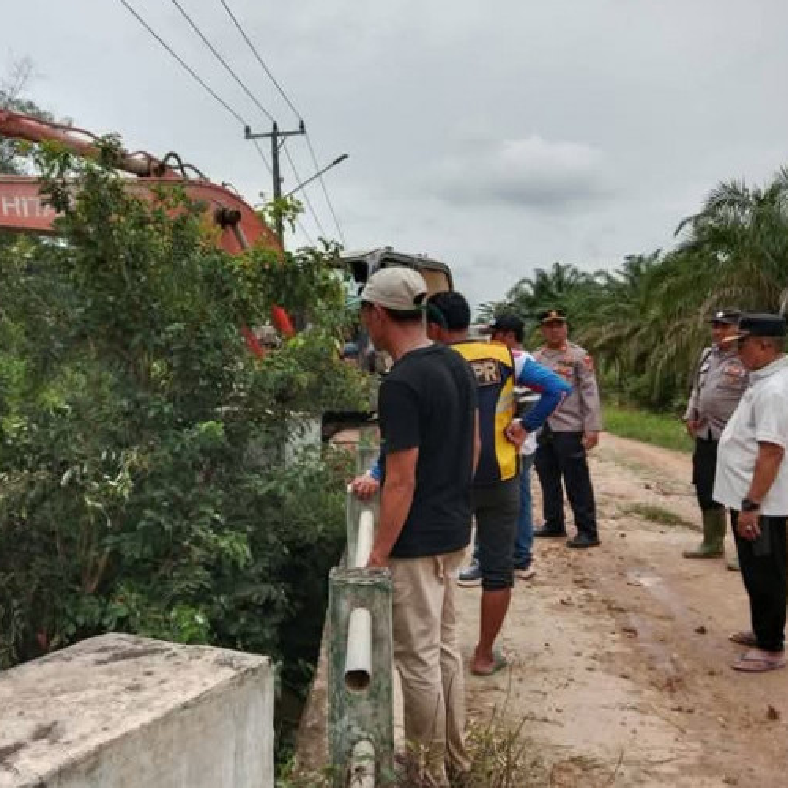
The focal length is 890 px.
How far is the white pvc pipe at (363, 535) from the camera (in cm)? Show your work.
Edge pixels: (368, 508), (361, 568)
Real size ≈ 21.3 cm
Apparent size = √((368 - 361)² + (568 - 508)²) = 60 px
Distance from the camera = focal length · real size / apparent size = 890 · 21.3 / 60 = 315.9 cm
